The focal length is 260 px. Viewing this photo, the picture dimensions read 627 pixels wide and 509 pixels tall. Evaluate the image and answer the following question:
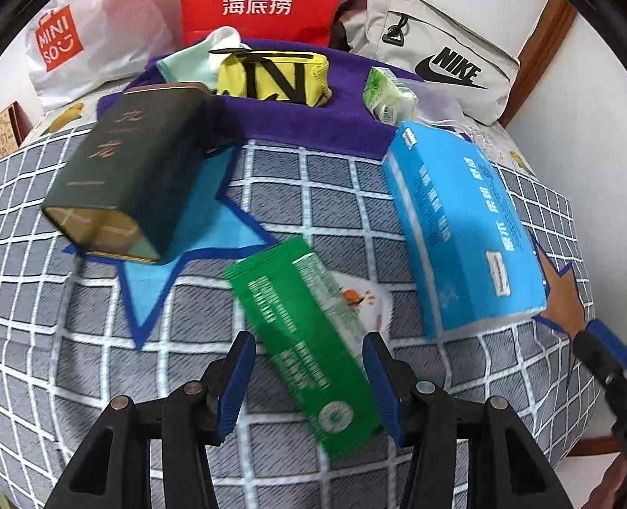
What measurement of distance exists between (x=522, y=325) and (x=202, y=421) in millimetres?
245

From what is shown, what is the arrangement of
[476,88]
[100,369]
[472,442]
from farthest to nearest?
[476,88], [100,369], [472,442]

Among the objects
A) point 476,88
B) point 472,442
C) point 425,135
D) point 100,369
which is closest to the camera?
point 472,442

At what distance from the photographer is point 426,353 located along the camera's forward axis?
0.146 meters

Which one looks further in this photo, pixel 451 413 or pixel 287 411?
pixel 287 411

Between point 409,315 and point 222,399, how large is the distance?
0.426 feet

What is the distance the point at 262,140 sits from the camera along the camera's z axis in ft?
0.668

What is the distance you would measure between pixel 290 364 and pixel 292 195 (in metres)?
0.115

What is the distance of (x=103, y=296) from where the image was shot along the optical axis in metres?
0.124

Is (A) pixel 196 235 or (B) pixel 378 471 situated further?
(A) pixel 196 235

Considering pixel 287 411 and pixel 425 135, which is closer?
pixel 287 411

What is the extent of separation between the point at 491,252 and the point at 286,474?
0.169m

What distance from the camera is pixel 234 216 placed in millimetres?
168

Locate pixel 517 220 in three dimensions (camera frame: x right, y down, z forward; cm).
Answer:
(14.8, -2.8, 14.6)

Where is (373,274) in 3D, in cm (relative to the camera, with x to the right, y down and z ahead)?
(4.0, 1.3, 16.9)

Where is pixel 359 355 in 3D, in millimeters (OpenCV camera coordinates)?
(25, 54, 131)

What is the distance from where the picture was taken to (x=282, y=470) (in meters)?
0.103

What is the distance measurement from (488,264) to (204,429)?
15.0 cm

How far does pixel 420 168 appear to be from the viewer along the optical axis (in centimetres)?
15.8

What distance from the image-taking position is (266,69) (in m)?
0.198

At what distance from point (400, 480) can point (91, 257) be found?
25.4 centimetres

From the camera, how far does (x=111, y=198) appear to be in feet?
0.303

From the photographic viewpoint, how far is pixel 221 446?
10.2 cm
